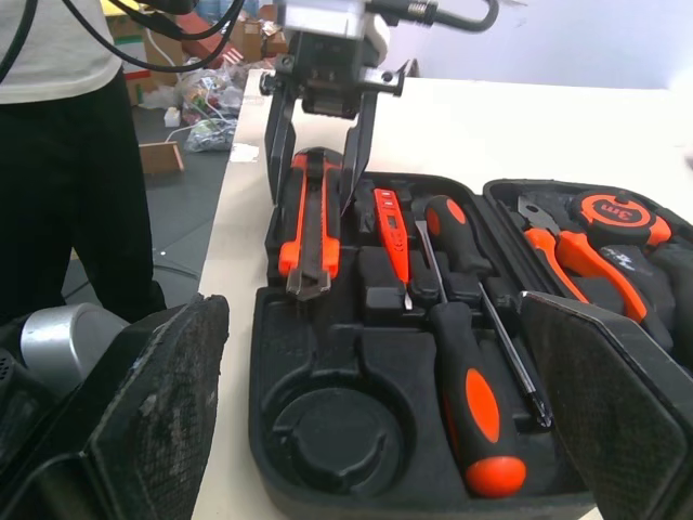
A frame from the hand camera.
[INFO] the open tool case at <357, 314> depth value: 0.230 metres
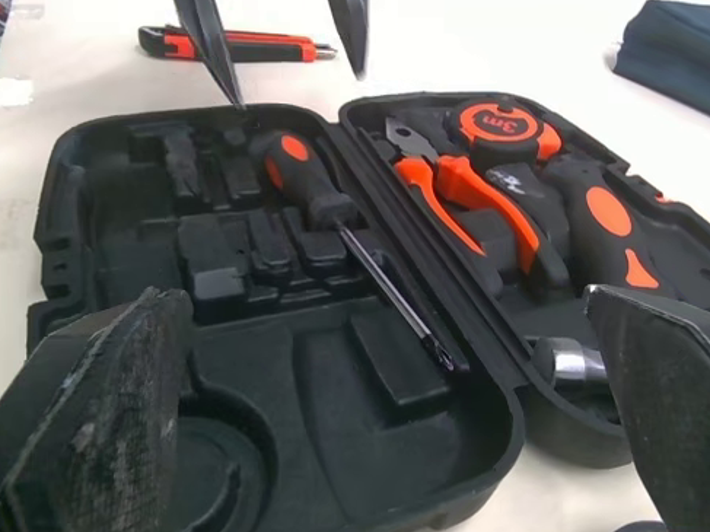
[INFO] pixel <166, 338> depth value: 0.087 metres
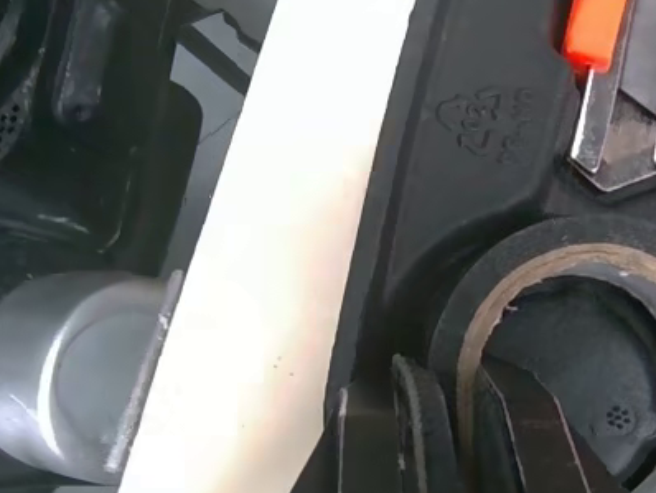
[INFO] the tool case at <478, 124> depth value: 0.109 metres
